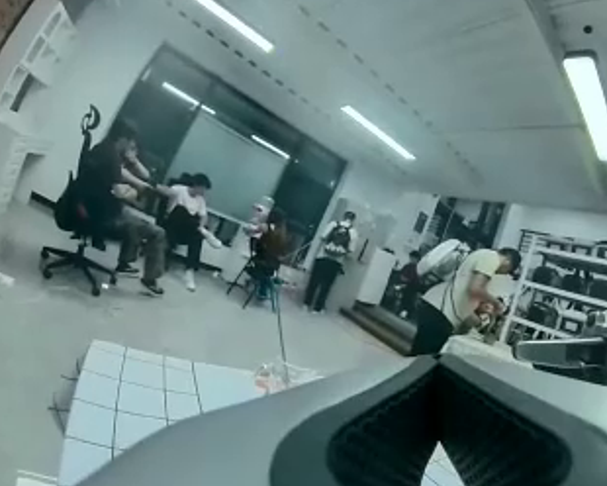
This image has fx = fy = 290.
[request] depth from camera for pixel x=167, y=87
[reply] 388.8 cm
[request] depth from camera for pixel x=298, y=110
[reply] 453.5 cm
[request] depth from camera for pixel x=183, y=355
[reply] 204.4 cm
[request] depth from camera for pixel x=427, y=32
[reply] 183.5 cm
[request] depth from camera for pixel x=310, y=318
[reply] 401.1 cm
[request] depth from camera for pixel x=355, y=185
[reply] 483.2 cm
